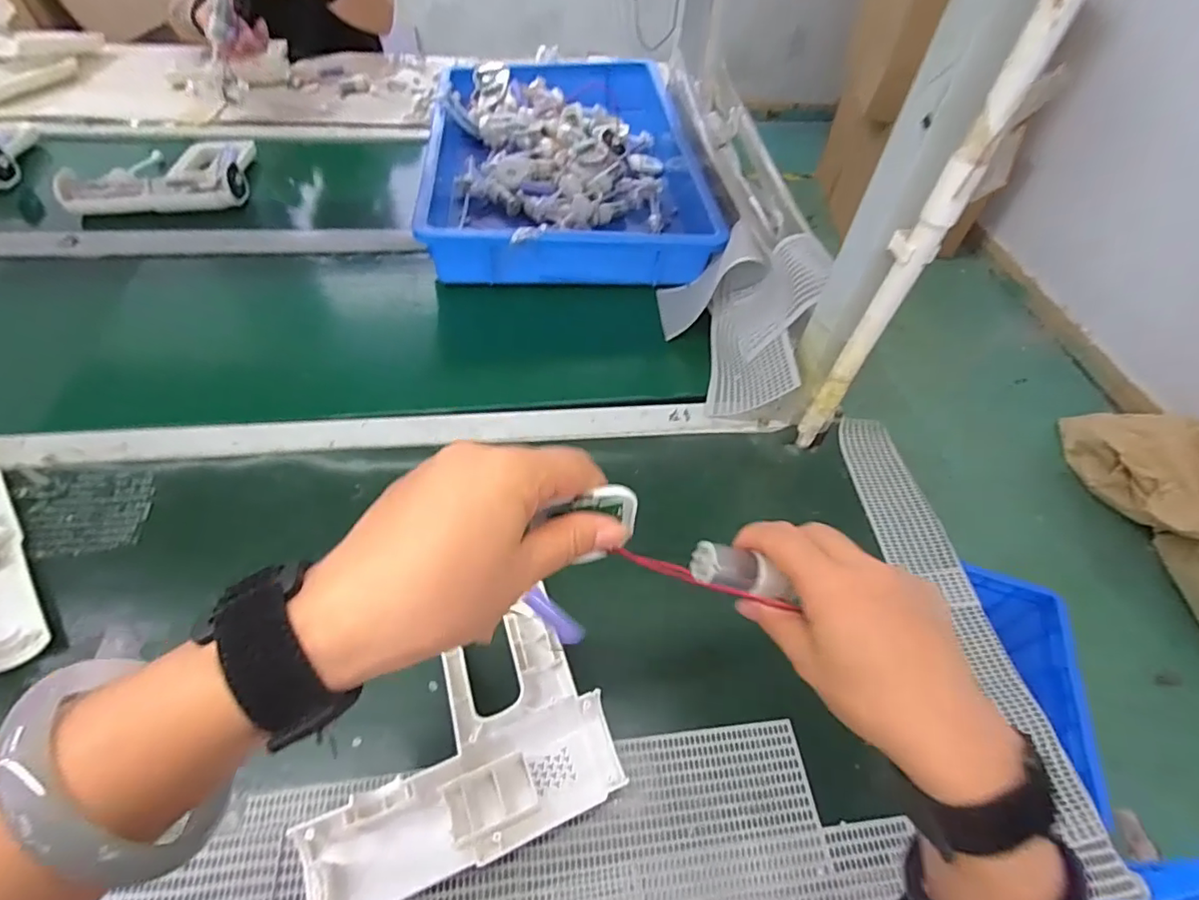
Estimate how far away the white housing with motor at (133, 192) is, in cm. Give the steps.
Opposite edges: (53, 186), (246, 174)
Physical size ≈ 27.6 cm
Size in pixels = √((246 − 53)² + (186 − 174)²) = 193 px
Focal length ≈ 560 px
Distance from the camera = focal length × physical size ÷ size in pixels = 560 × 27.6 ÷ 193 = 80.1 cm
